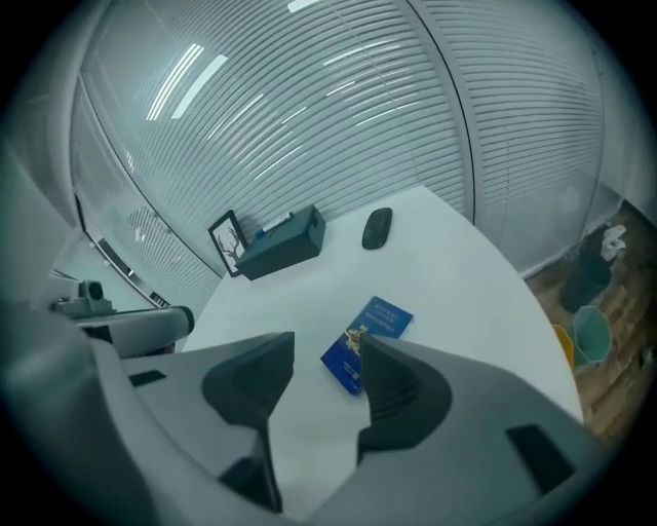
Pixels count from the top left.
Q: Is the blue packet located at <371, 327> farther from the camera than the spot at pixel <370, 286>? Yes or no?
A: No.
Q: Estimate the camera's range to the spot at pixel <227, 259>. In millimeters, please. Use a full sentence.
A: The range from the camera to the spot at pixel <227, 259> is 493 millimeters.
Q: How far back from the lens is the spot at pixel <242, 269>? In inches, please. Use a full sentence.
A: The estimated depth of the spot at pixel <242, 269> from the camera is 15.4 inches.
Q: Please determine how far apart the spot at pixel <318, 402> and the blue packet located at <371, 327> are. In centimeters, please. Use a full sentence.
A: In the real scene, the spot at pixel <318, 402> and the blue packet located at <371, 327> are separated by 10.4 centimeters, point to point.
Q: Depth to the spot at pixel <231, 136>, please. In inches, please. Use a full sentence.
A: Seen from the camera, the spot at pixel <231, 136> lies at a depth of 12.0 inches.
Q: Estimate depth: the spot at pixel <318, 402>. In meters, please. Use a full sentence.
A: The distance from the camera to the spot at pixel <318, 402> is 0.137 meters.
